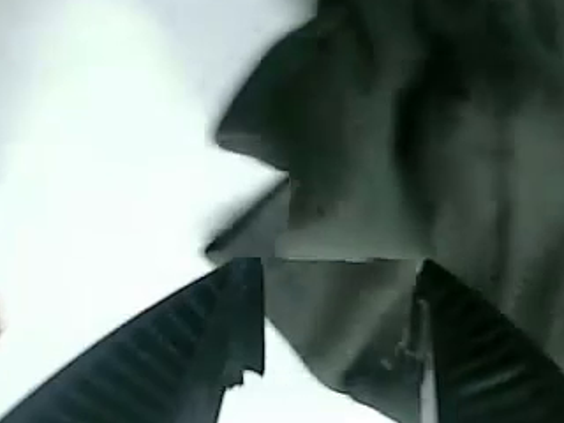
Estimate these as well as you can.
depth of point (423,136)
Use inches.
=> Around 6.6 in
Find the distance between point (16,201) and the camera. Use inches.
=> Around 8.1 in
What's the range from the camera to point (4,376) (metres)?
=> Around 0.234 m
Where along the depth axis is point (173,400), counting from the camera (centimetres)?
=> Around 10.0 cm
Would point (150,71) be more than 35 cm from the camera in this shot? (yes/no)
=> No
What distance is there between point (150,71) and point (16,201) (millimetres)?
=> Around 52 mm
